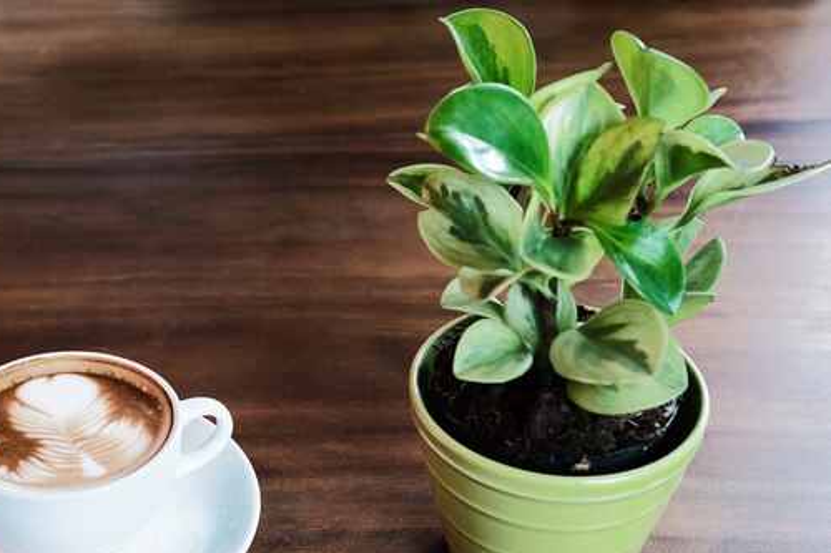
the small green plant at pixel (577, 210) z-depth	25 inches.
width across the small green plant at pixel (577, 210)	6 inches.
the small green plant at pixel (577, 210) distance from the white coffee cup at pixel (92, 504)	9 inches.
